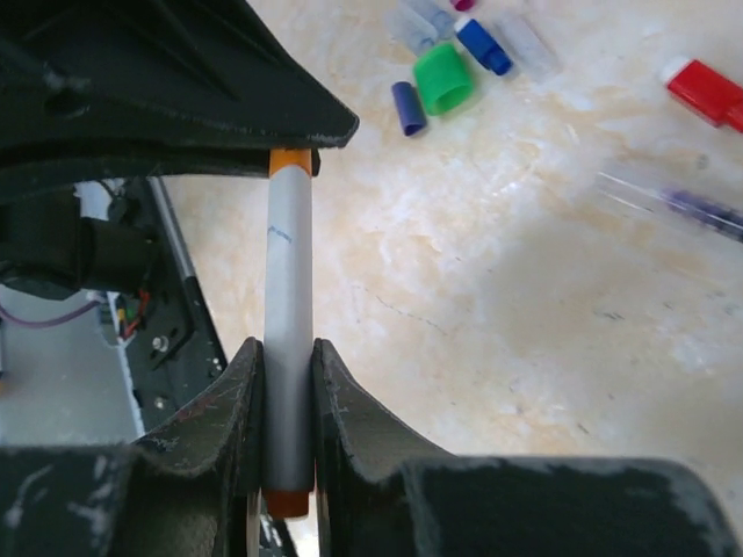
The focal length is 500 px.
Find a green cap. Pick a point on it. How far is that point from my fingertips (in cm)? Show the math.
Where the fingertips would meet: pixel (292, 351), depth ≈ 14.9 cm
Green cap: pixel (444, 81), depth ≈ 26.3 cm
Forward = object depth - fingertip depth = 26.3 - 14.9 = 11.4 cm
Right of the fingertips ≈ 7.7 cm
Down from the fingertips ≈ -12.6 cm
Total distance = sqrt(forward^2 + right^2 + down^2) = sqrt(11.4^2 + 7.7^2 + (-12.6)^2) = 18.7 cm
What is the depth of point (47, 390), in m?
0.595
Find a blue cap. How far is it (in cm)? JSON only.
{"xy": [474, 35], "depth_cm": 25.4}
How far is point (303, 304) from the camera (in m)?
0.131
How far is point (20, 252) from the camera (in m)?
0.351
